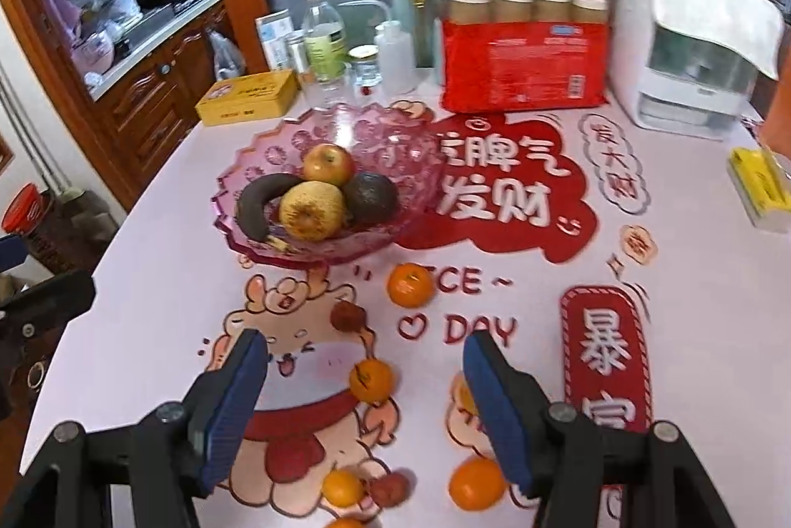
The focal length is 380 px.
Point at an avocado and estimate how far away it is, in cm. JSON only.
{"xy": [372, 196], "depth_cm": 41.1}
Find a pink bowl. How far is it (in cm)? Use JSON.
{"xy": [393, 144], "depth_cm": 49.1}
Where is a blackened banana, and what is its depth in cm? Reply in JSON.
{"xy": [250, 209], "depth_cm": 41.3}
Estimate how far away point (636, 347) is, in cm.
30.0
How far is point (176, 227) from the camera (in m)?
0.517
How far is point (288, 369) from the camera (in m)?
0.356
